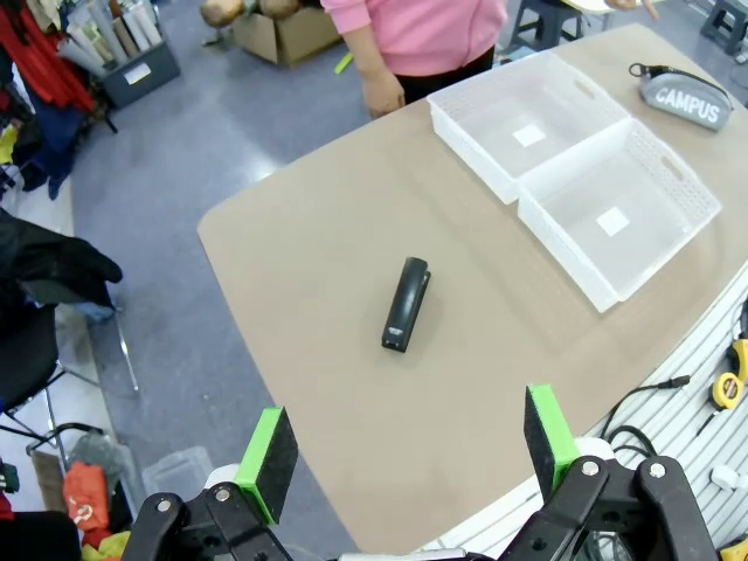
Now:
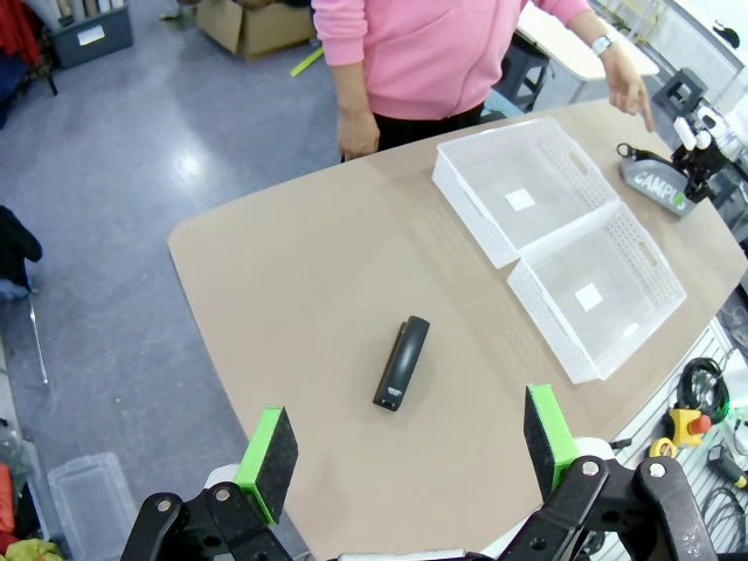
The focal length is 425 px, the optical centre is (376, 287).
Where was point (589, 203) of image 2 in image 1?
[601, 127]
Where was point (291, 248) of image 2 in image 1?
[303, 216]
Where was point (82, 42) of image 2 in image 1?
[131, 81]
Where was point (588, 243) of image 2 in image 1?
[608, 168]
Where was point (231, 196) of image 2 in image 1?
hidden
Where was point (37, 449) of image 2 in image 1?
[132, 451]
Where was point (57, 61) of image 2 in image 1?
[111, 102]
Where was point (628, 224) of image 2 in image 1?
[646, 141]
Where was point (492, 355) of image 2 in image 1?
[505, 290]
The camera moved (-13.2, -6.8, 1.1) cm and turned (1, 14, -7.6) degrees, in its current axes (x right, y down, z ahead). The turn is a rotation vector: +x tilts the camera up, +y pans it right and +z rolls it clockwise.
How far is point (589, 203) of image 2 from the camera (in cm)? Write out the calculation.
Match in image 1: (601, 127)
Lens distortion: too large to triangulate
Depth ≈ 72.6 cm
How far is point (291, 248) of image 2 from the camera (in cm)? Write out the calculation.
Match in image 1: (303, 216)
Lens distortion: small
Corrected for the turn = (303, 216) rotated by (-1, -14, 7.6) degrees = (200, 202)
Disparity in x = 200 − 291 = -91 px
Pixels from centre = 200 − 376 = -176 px
Depth = (focal length × move right − pixels from centre × move ahead) / disparity = (425 × (-13.2) − (-176) × 1.1) / (-91) = (-5610 − (-193.6)) / (-91) = -5416.4 / (-91) = 59.5 cm
